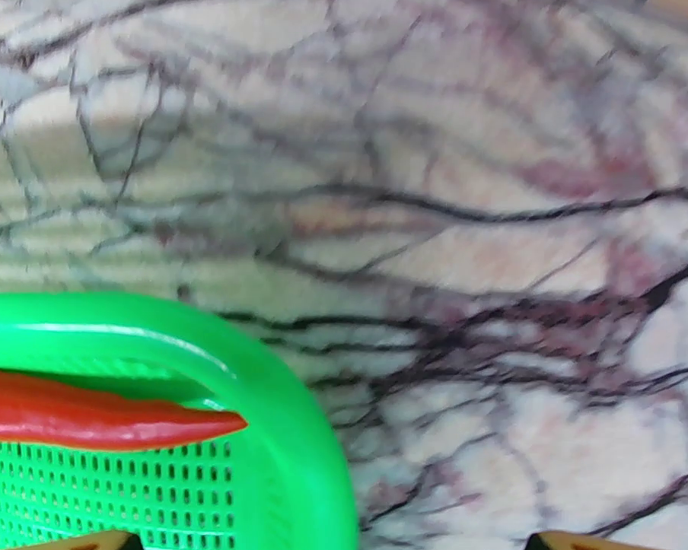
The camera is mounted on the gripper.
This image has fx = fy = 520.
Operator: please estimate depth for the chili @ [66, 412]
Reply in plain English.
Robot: In this image, the depth of the chili @ [66, 412] is roughly 18.5 centimeters.
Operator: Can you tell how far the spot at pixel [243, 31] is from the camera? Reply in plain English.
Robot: The camera sees the spot at pixel [243, 31] at a depth of 23.7 centimeters.
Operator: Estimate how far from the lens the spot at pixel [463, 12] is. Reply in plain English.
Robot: The spot at pixel [463, 12] lies at roughly 24.4 centimeters from the camera.
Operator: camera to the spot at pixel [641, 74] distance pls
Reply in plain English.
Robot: Measured from the camera, the spot at pixel [641, 74] is 24.6 centimeters away.
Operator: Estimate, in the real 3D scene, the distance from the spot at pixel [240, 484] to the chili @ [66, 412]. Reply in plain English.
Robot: In the real scene, the spot at pixel [240, 484] and the chili @ [66, 412] are separated by 8.4 centimeters, point to point.
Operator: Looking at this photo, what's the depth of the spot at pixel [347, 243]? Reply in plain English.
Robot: The depth at the spot at pixel [347, 243] is 22.9 centimeters.
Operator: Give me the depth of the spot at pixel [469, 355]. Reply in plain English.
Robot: Along the camera's viewing axis, the spot at pixel [469, 355] is 22.6 centimeters out.
